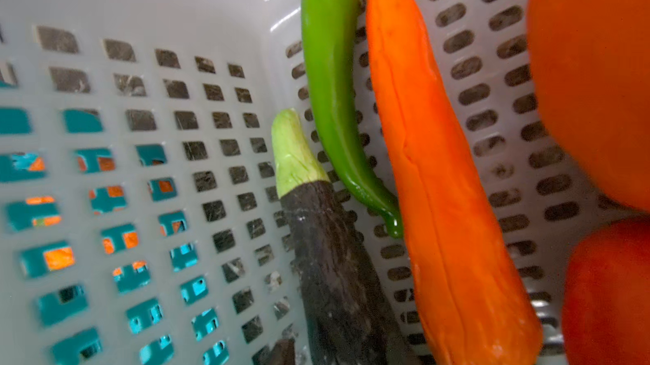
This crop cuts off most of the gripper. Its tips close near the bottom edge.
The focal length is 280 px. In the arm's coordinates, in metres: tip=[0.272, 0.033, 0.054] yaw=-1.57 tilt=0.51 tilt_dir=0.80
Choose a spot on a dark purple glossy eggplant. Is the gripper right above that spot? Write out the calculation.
Dark purple glossy eggplant: at (331, 275)
Going straight down, the gripper lands at: (339, 350)
Offset right in the image ≈ -0.005 m
Offset up in the image ≈ 0.023 m
Image right, in the arm's axes = (cos(yaw), sin(yaw)) = (cos(-1.57), sin(-1.57)) = (0.001, -1.000)
Image up, in the arm's axes = (-sin(yaw), cos(yaw)) = (1.000, 0.001)
Move = offset right * image right + offset up * image up = -0.005 * (0.001, -1.000) + 0.023 * (1.000, 0.001) = (0.023, 0.005) m
Target = tip + move = (0.272, 0.033) + (0.023, 0.005) = (0.295, 0.038) m
Distance to move = sqrt(0.023^2 + 0.005^2) = 0.024 m
Lined up (within 0.02 m)? 0.024 >= 0.02, so no
